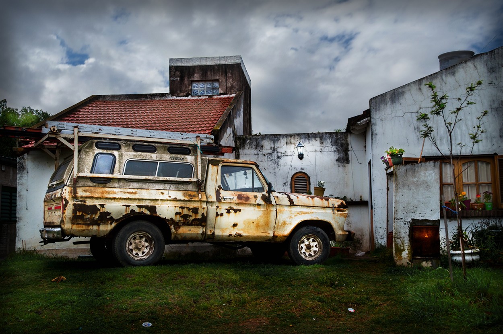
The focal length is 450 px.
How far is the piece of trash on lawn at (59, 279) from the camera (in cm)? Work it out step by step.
Edge pixels: (52, 281), (65, 277)
True span ≈ 20.1 cm
Apparent span = √((65 - 52)² + (281 - 277)²) = 14 px
Depth = focal length · true span / apparent span = 450 · 20.1 / 14 = 646.1 cm
